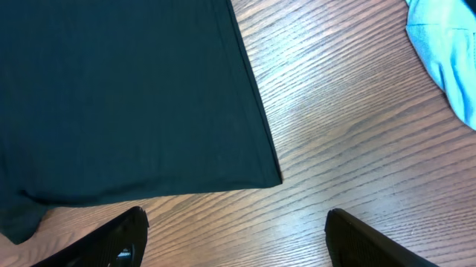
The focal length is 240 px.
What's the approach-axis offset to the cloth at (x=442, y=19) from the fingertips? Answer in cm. 15.1
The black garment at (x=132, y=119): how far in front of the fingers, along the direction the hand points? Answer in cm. 24.2
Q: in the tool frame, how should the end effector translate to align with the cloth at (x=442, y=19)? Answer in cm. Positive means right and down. [17.2, -7.4]
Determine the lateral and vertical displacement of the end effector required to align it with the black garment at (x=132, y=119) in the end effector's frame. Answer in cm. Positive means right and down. [-14.6, 5.2]
